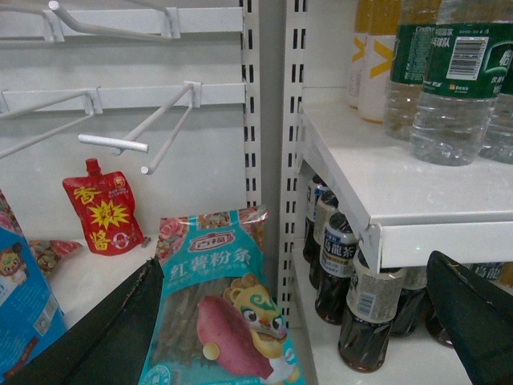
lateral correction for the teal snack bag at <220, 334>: 5.8 cm to the left.
